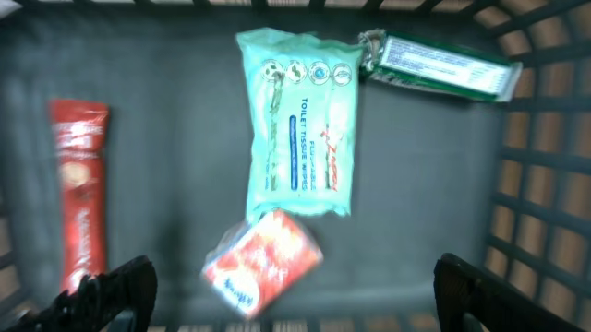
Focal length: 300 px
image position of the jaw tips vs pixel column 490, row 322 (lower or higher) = higher
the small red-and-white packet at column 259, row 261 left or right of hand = left
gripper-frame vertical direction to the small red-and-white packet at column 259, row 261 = down
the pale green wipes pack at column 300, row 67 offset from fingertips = right 0.1in, up 1.7in and forward 5.2in
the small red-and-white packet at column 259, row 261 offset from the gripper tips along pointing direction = 3.7in
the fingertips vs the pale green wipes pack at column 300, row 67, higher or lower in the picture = lower
